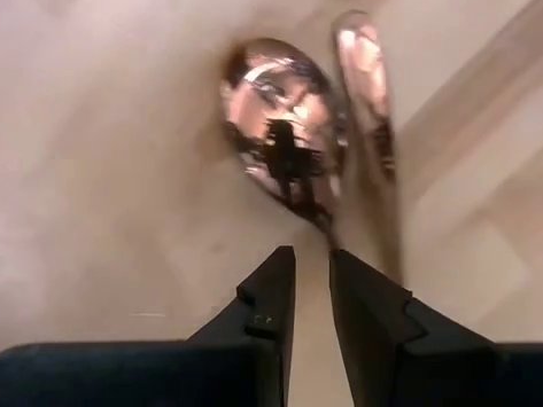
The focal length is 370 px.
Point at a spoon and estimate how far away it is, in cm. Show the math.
Pixel: (284, 119)
Edge pixels: (244, 168), (344, 121)
Apparent size = √((344 − 244)² + (168 − 121)²) = 110 px
True size ≈ 3.6 cm
Depth = focal length × true size / apparent size = 370 × 3.6 / 110 = 12.1 cm
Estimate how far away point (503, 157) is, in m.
0.14
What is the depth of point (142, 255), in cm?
13.0
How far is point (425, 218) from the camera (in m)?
0.15
